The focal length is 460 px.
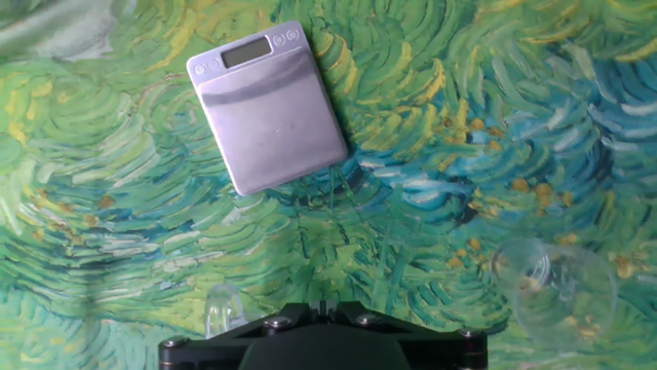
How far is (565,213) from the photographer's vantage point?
42.3cm

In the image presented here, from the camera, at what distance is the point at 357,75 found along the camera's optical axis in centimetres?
41.3

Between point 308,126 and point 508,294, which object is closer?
point 308,126

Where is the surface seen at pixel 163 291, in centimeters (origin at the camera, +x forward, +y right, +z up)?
(42.6, -15.4, -10.1)

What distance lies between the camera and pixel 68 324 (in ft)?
1.40

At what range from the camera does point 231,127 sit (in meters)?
0.40

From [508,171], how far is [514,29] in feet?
0.41

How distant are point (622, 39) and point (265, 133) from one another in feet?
1.07

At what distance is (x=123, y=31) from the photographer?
1.338ft

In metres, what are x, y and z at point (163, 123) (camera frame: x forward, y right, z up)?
(0.414, -0.150, 0.051)

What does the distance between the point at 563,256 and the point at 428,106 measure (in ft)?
0.60

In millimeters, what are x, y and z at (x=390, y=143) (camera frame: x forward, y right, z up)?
(417, 53, 34)

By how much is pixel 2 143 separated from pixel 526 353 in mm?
512

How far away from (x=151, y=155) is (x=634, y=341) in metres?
0.48

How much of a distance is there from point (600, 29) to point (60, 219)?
1.673ft

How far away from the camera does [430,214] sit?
422 millimetres

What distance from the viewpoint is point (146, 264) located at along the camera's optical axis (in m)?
0.42

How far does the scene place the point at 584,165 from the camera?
420mm

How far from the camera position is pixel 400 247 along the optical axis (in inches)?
16.70
